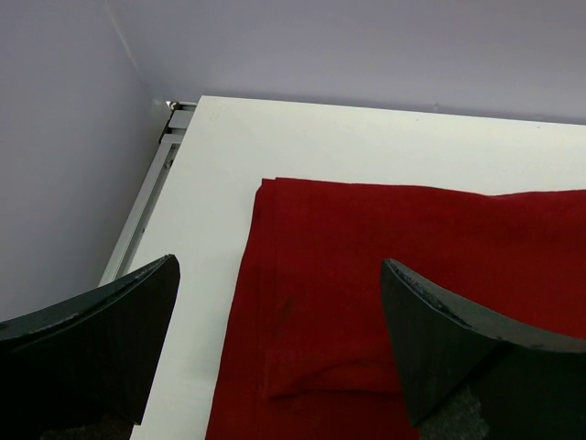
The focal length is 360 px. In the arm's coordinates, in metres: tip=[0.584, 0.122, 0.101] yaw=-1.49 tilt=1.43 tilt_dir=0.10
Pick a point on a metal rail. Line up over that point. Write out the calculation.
Metal rail: pixel (151, 196)
Where the gripper would land: (292, 318)
Gap right in the image ≈ -0.122 m
Gap up in the image ≈ 0.110 m
Image right, in the arm's axes = (cos(yaw), sin(yaw)) = (cos(-1.49), sin(-1.49)) = (0.081, -0.997)
Image up, in the arm's axes = (-sin(yaw), cos(yaw)) = (0.997, 0.081)
Move = gap right · image right + gap up · image up = -0.122 · (0.081, -0.997) + 0.110 · (0.997, 0.081) = (0.100, 0.131) m
New position = tip + move = (0.584, 0.122) + (0.100, 0.131) = (0.684, 0.253) m
Distance to move = √(0.100² + 0.131²) = 0.165 m
Lined up to begin with (within 0.02 m)? 0.165 ≥ 0.02, so no
